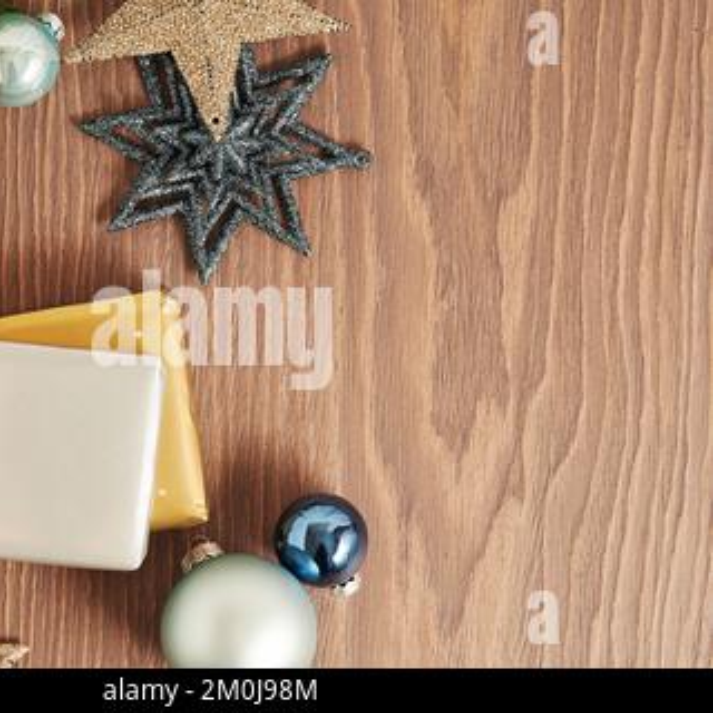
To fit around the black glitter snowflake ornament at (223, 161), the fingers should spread 116 mm.
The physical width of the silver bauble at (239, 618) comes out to 58 mm.
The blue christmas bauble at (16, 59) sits 735 mm from the camera.
